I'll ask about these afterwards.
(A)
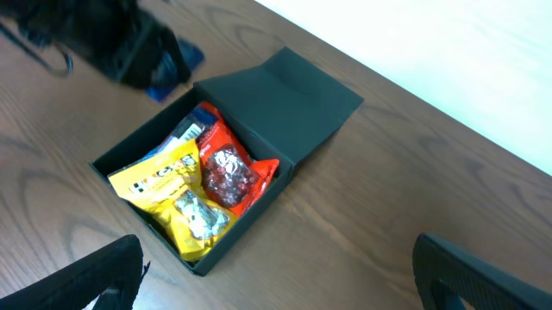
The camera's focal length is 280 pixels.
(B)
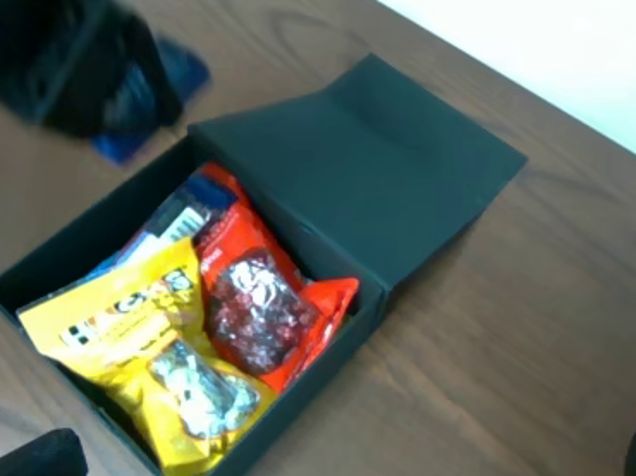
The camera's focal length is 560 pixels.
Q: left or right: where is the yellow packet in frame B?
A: Left
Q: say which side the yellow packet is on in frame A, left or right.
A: Left
